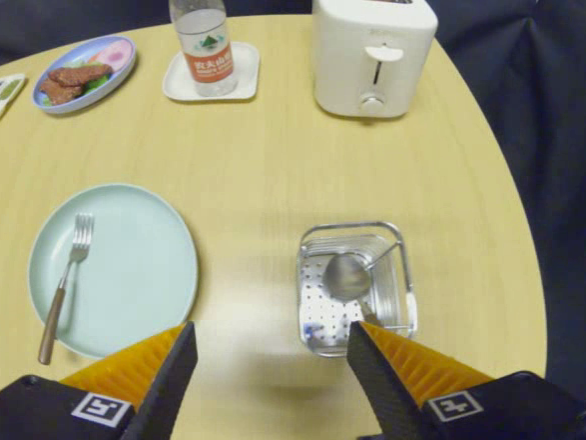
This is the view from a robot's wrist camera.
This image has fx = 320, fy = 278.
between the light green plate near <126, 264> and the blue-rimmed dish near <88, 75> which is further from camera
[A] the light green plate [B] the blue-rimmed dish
B
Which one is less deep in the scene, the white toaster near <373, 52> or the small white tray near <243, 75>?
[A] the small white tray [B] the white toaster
B
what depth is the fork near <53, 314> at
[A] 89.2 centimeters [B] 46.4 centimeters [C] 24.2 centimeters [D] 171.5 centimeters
C
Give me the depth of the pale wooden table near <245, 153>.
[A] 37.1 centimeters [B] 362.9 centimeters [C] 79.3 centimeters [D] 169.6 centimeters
A
